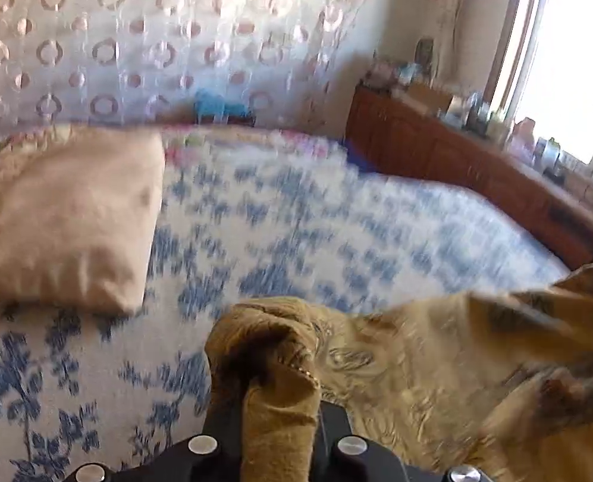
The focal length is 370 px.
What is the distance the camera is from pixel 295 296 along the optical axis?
0.848ft

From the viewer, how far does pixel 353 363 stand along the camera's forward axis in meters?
0.19

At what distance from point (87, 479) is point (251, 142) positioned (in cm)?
142.9

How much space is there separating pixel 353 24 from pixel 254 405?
98.71 inches

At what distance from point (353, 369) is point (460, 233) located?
1.054 feet

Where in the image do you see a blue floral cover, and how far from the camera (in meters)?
[288,218], 0.359 meters

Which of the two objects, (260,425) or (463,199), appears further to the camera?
(463,199)

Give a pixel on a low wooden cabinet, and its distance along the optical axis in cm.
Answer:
(466, 153), 166.0 cm

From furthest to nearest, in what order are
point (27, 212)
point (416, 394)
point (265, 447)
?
point (27, 212), point (416, 394), point (265, 447)

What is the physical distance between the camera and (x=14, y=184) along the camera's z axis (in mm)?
240

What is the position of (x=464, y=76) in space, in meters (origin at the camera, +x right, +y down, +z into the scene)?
(1.084, -1.088, 2.037)

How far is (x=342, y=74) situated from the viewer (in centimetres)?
227.0

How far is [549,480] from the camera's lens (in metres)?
0.13

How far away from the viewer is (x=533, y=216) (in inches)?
53.93

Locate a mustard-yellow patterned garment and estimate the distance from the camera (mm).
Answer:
[514,361], 216 mm

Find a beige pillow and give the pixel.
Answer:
(62, 224)

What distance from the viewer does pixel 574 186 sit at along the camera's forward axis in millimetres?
1450

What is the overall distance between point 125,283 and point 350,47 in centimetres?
240.7

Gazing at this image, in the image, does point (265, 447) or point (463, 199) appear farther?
point (463, 199)

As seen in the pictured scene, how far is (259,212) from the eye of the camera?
35.8 cm

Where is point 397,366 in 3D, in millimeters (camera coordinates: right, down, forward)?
(59, 70, 197)
